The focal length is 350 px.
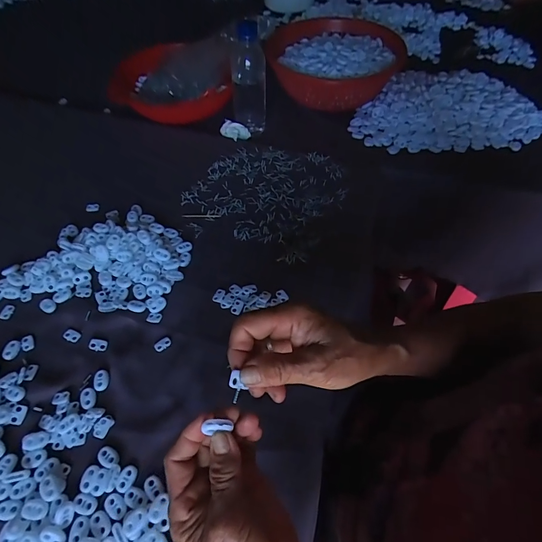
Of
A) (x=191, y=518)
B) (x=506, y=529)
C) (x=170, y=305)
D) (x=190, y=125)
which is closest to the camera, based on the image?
(x=506, y=529)

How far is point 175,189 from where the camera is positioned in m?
0.547

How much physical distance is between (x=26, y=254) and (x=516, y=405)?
56.9 cm

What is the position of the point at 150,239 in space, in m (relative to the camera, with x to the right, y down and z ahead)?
(-0.165, -0.043, 0.472)

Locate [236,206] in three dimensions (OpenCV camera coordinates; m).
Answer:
(-0.053, -0.098, 0.526)

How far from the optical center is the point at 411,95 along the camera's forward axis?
0.649 metres

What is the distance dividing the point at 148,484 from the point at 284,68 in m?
0.664

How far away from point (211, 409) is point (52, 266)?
0.284 metres

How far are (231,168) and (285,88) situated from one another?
0.681 ft

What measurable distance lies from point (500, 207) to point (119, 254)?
1.965ft

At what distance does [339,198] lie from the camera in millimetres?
538

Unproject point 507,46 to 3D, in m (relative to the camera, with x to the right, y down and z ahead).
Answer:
(0.548, -0.520, 0.801)

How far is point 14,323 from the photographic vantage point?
41.6 cm

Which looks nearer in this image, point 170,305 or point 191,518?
point 191,518

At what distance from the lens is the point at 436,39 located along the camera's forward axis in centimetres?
81.5

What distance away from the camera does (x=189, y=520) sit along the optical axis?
0.223 m

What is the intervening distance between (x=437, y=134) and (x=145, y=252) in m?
0.537

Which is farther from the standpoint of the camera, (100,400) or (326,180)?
(326,180)

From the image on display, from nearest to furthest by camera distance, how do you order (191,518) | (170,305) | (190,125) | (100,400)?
1. (191,518)
2. (100,400)
3. (170,305)
4. (190,125)

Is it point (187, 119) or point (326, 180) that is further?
point (187, 119)

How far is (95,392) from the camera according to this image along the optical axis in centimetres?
36.8

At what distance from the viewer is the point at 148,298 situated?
433 mm

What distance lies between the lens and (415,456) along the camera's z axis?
11.43 inches
